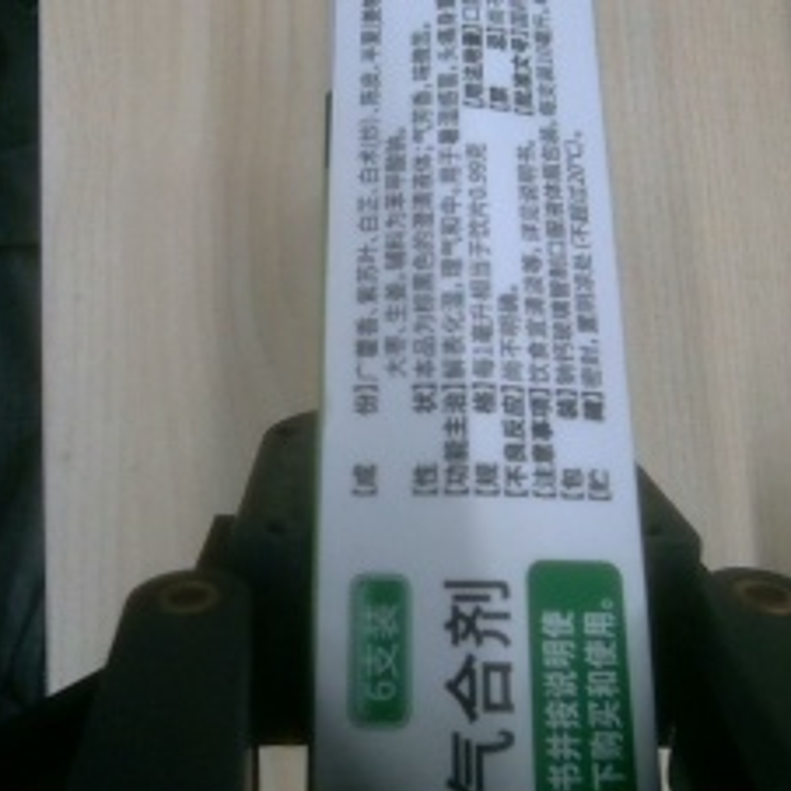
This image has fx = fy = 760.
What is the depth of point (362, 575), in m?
0.07
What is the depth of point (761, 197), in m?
0.17
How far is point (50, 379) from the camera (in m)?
0.18
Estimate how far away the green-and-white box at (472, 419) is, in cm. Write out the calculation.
Real size ≈ 3.1 cm
Opposite edges: (323, 419), (628, 419)
Apparent size = 628 - 323 = 305 px
Depth = focal length · real size / apparent size = 760 · 3.1 / 305 = 7.7 cm
